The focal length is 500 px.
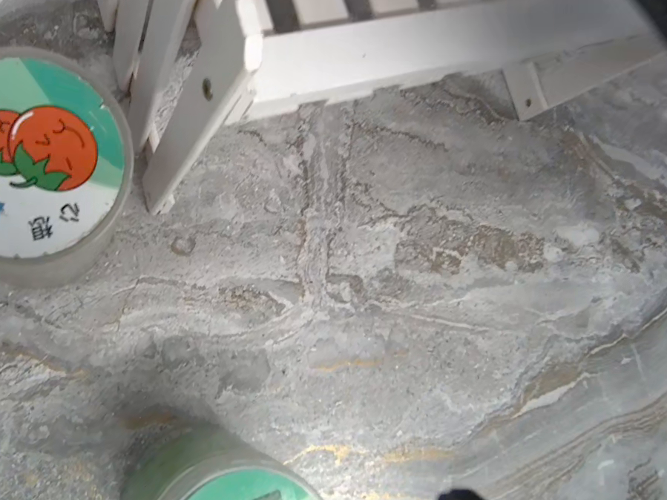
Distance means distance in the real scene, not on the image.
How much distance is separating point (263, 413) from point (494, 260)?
191 mm

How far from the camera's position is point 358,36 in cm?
17.4

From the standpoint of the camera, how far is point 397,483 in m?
0.316

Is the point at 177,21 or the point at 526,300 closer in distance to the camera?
the point at 177,21

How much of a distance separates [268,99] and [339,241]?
6.99 inches

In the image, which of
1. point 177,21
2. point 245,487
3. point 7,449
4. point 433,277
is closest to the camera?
point 177,21

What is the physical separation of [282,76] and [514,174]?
0.281 metres

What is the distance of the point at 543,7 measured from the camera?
22.5 centimetres

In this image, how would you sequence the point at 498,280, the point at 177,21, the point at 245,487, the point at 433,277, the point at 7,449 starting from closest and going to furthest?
the point at 177,21, the point at 245,487, the point at 7,449, the point at 433,277, the point at 498,280

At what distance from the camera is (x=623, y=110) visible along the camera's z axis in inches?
18.20

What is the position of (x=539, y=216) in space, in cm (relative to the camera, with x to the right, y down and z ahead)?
(13.8, -2.3, 40.2)

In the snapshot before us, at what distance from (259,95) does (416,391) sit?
0.761 ft

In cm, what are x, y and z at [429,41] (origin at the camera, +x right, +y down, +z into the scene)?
(3.1, -7.0, 19.1)

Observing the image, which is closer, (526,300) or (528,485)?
(528,485)

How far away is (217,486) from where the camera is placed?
0.183 meters

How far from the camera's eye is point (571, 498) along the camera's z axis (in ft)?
1.223

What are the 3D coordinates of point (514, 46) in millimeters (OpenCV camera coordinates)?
(66, -74, 214)

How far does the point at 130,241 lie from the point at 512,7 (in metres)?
0.203

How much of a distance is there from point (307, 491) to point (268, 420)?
0.286ft

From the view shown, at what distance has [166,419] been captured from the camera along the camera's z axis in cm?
25.7

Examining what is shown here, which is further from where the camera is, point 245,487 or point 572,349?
point 572,349

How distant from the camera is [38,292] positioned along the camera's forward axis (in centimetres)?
23.3

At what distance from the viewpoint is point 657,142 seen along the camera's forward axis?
47.4cm
